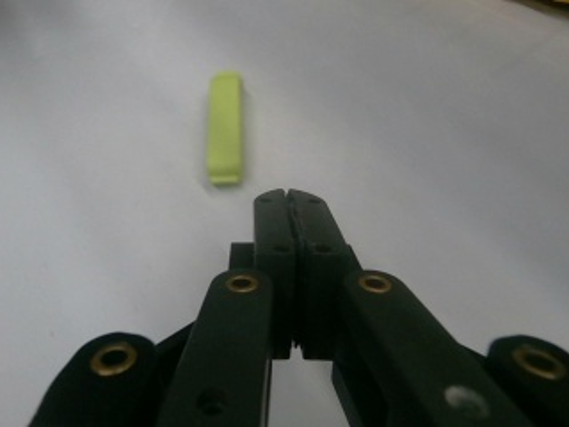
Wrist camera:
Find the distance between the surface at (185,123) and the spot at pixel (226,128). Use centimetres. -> 2.7
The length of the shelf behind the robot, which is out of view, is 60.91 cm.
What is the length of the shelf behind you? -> The shelf behind me is 60.91 cm long.
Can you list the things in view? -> I can see a yellow-green bar-shaped object, a pale surface, my black gripper, and part of something dark and yellowish at the top right corner.
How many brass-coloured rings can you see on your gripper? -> I can see four brass-coloured rings on my gripper.
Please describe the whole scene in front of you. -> My black gripper reaches in from the bottom of the view with its fingers closed together. Beyond the fingertips, a slim yellow-green object lies on a plain, pale surface. A bit of something dark and yellowish shows at the top right corner.
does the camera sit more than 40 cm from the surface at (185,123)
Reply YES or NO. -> NO
